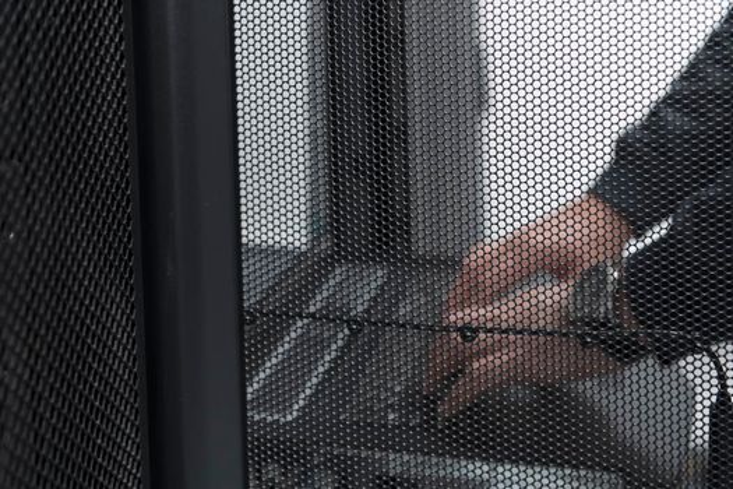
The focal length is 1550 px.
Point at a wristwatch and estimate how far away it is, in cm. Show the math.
Position in the image: (603, 315)
Edges: (585, 271), (624, 362)
Span in the image = sqrt((624 - 585)**2 + (362 - 271)**2) = 99 px
Physical span ~ 7.5 cm
Depth = focal length * physical span / span in the image = 1550 * 7.5 / 99 = 117.4 cm
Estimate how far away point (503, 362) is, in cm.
118.0
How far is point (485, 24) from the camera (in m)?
1.141
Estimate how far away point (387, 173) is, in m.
1.198
